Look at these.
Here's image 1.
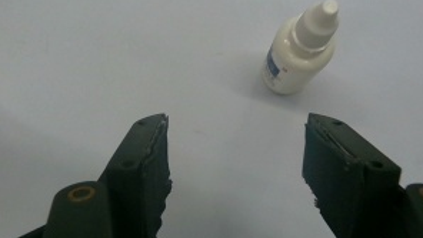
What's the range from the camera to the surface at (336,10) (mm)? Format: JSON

{"result_mm": 125}

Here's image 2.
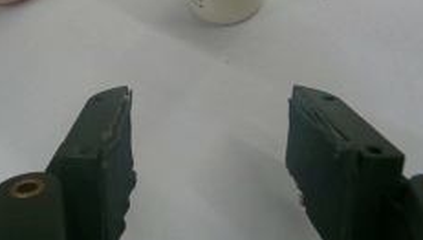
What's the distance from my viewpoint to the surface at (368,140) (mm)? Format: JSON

{"result_mm": 75}

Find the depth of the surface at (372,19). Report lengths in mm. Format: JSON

{"result_mm": 153}

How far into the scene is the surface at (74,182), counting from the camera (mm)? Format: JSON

{"result_mm": 70}

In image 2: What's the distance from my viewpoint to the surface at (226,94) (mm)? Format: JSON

{"result_mm": 145}

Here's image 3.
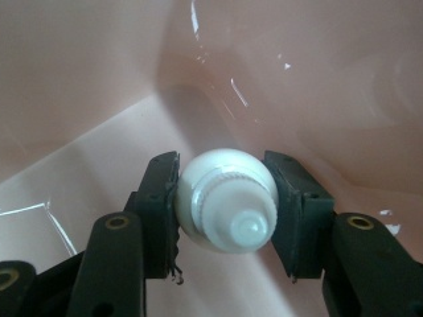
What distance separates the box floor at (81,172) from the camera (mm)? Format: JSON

{"result_mm": 142}

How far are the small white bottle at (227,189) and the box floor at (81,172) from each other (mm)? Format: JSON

{"result_mm": 95}

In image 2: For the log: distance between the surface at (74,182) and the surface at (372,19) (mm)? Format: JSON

{"result_mm": 128}

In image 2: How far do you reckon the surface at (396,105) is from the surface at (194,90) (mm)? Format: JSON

{"result_mm": 68}

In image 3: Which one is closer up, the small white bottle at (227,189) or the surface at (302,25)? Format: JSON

{"result": "small white bottle at (227,189)"}

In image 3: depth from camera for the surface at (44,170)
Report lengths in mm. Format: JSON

{"result_mm": 140}

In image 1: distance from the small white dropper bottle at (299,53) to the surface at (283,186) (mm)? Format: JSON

{"result_mm": 87}

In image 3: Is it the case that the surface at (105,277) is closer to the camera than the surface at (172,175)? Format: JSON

{"result": true}

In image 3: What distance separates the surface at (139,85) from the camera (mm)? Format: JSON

{"result_mm": 150}

